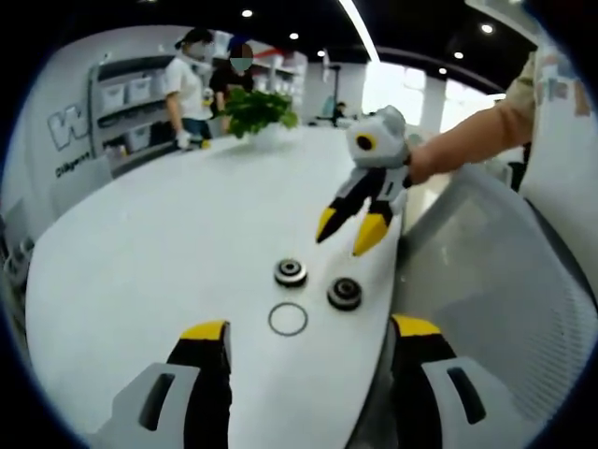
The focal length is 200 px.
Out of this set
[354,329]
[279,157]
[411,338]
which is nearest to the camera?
[411,338]

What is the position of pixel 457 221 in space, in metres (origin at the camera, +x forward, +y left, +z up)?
(0.229, -0.221, 0.013)

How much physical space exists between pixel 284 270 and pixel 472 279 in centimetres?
23.5

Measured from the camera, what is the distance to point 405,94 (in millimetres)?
3496

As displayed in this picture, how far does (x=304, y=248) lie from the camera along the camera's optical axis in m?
0.311

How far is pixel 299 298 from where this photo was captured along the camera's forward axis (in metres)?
0.235

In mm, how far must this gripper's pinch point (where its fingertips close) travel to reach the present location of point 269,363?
99

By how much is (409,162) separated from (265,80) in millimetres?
3452

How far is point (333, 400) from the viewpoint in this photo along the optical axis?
13.5 cm

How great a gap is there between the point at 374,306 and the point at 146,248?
392 mm

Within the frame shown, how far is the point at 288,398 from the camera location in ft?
0.449

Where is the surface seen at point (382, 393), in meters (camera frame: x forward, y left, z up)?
(0.140, -0.078, -0.165)

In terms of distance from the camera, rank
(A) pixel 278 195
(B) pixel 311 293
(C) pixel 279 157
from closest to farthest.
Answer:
(B) pixel 311 293 < (A) pixel 278 195 < (C) pixel 279 157

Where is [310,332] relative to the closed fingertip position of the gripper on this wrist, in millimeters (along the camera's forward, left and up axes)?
(83, -2, -54)

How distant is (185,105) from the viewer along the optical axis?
2.939ft

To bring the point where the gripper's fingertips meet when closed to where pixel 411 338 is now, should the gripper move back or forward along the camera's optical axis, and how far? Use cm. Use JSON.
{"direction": "back", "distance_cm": 3.7}

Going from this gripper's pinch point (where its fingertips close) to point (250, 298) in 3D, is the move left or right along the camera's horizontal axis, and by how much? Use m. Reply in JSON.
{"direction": "left", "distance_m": 0.071}

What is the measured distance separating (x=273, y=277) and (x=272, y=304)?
43 millimetres

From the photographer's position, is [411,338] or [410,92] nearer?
[411,338]

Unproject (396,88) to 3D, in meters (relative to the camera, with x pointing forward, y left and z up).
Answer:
(3.506, -2.178, 3.394)

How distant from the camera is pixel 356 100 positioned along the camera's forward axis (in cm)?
403.9

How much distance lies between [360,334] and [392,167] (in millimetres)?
209

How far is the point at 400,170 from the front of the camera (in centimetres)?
22.4

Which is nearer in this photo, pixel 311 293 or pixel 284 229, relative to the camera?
pixel 311 293

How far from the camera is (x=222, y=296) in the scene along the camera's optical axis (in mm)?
227

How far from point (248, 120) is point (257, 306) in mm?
759

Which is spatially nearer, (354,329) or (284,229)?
(354,329)
